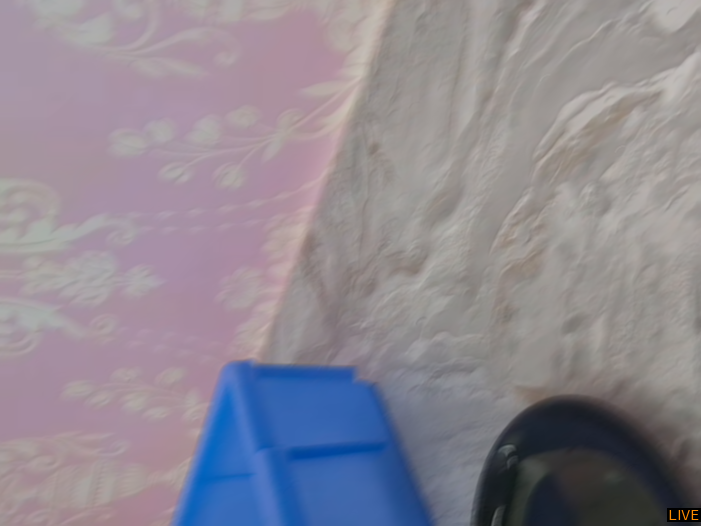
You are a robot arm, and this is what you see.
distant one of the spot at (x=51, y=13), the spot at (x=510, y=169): The spot at (x=51, y=13).
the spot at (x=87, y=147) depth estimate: 0.546 metres.
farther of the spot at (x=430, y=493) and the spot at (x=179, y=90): The spot at (x=179, y=90).
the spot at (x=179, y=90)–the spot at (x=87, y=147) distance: 0.077 metres.
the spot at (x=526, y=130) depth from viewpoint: 0.333 metres.
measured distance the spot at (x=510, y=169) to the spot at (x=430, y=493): 0.193 metres.
